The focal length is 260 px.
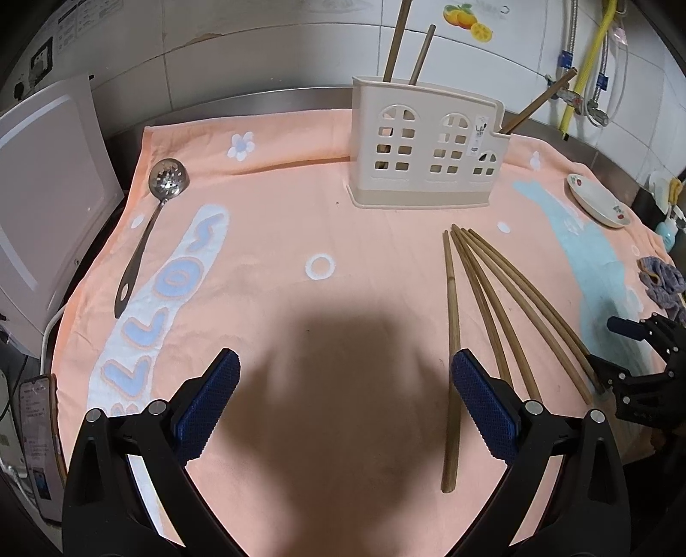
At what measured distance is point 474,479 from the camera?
0.378 feet

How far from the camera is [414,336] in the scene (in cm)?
18.7

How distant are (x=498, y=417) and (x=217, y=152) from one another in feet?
1.389

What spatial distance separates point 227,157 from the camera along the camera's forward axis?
33.3cm

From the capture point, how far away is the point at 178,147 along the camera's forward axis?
303 mm

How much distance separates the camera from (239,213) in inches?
11.10

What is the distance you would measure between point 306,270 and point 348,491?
0.174 m

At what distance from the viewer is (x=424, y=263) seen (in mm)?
237

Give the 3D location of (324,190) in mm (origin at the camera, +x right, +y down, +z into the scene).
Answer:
(-26, -107, 314)

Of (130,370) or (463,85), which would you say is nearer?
(130,370)

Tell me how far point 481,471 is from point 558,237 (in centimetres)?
33.2

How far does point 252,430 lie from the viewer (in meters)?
0.137

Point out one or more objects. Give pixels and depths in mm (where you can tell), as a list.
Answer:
- beige utensil holder [424, 145]: 238 mm
- phone [38, 446]
- slotted metal spoon [147, 222]: 274 mm
- white appliance [47, 189]

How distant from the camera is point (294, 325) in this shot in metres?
0.190

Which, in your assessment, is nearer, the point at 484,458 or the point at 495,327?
the point at 484,458

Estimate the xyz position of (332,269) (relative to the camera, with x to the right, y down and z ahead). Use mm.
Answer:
(-11, -7, 228)

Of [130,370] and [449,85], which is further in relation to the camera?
[449,85]

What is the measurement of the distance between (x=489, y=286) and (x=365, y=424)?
16.3 centimetres
